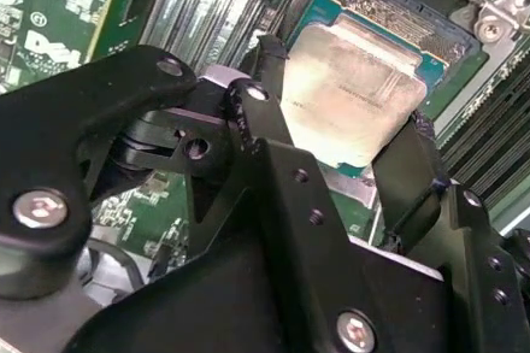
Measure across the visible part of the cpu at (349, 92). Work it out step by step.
Physical size ~ 4.2 cm
Edges: (288, 57), (404, 123)
Apparent size = sqrt((404 - 288)**2 + (123 - 57)**2) = 133 px
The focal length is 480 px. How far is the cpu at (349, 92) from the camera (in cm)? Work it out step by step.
Depth = focal length * physical size / apparent size = 480 * 4.2 / 133 = 15.2 cm
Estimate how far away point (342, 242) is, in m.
0.08
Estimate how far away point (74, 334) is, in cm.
5.8
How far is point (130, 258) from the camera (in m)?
0.22
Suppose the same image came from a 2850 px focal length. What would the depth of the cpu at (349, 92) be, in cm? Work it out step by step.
Depth = focal length * physical size / apparent size = 2850 * 4.2 / 133 = 90.0 cm
